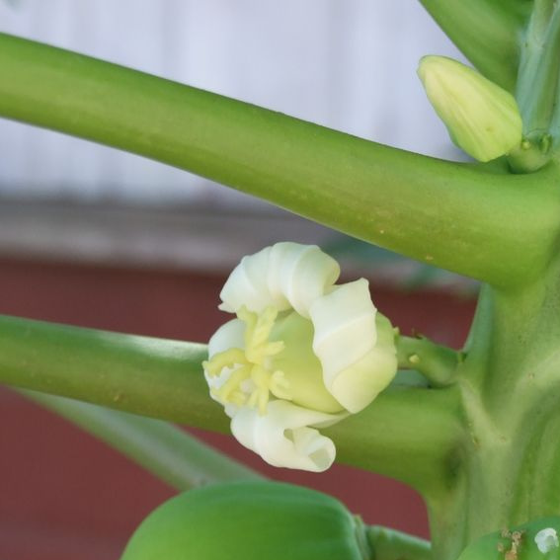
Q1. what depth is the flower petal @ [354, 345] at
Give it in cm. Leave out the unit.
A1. 40.4

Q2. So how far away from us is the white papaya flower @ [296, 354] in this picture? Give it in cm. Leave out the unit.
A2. 42.1

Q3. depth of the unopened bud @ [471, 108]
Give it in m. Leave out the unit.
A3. 0.406

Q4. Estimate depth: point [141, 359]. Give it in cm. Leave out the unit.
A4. 41.7

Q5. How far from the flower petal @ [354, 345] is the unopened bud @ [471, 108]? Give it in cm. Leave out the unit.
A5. 5.8

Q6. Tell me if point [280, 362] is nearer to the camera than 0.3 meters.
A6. Nope.

